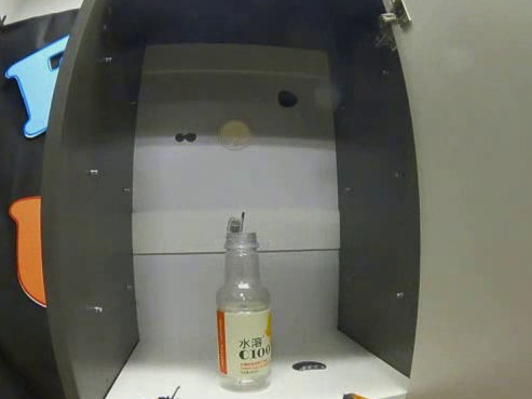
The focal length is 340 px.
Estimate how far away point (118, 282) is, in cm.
44.1
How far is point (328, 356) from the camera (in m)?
0.45
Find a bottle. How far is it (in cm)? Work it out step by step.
Pixel: (241, 297)
Edges: (216, 303), (269, 301)
Apparent span = √((269 - 216)² + (303 - 301)²) = 53 px
Physical span ≈ 5.8 cm
Depth = focal length × physical span / apparent span = 340 × 5.8 / 53 = 37.2 cm
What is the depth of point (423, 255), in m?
0.33
